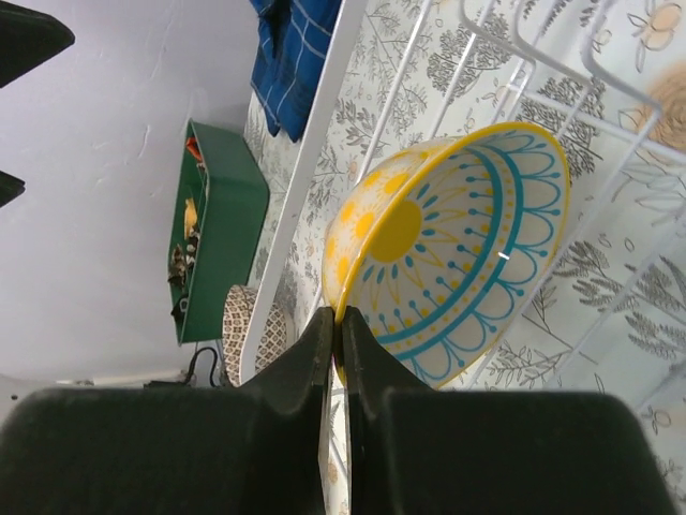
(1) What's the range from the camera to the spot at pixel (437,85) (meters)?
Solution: Around 0.29 m
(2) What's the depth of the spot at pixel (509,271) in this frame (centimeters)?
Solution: Around 19 cm
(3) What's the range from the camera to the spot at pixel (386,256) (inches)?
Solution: Around 7 in
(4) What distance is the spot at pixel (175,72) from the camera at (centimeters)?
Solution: Around 65 cm
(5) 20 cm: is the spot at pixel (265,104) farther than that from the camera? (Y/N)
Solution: Y
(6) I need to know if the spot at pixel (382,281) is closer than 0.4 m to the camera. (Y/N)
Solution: Y
